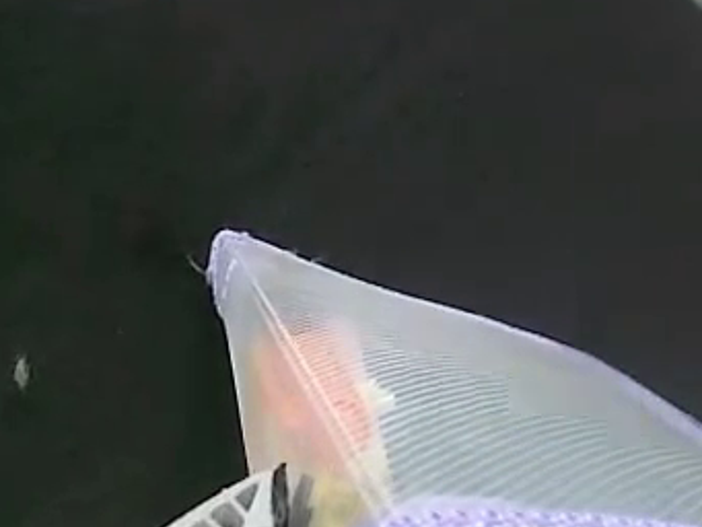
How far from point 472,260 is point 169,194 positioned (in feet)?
0.371

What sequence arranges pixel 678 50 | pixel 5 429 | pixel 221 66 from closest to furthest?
pixel 5 429 < pixel 221 66 < pixel 678 50

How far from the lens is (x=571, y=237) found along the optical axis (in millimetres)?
369

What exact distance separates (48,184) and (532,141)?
0.608ft

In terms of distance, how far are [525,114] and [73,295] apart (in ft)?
0.630

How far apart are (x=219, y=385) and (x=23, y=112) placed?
0.103 m

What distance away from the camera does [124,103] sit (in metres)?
0.311

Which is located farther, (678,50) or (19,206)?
(678,50)

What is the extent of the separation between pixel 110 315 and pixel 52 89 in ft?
0.244

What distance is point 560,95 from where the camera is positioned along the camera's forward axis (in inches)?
15.26

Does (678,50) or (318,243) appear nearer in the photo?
(318,243)

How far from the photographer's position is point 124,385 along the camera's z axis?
0.284 meters

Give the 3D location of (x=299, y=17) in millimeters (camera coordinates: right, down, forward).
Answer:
(-18, -89, 348)

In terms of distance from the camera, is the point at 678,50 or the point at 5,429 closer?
the point at 5,429

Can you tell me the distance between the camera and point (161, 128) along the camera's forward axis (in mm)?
314

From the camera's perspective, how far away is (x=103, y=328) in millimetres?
287

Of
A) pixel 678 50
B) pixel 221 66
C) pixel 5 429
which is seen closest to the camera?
pixel 5 429

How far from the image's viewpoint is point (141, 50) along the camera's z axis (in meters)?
0.320

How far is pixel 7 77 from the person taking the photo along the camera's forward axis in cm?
29.9

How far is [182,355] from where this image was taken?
0.294 metres

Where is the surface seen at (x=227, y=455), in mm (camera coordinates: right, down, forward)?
(-39, 60, 290)

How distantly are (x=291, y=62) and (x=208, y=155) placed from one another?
0.164 feet

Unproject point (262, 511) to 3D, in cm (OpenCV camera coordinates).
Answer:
(-1.2, 3.4, 12.8)
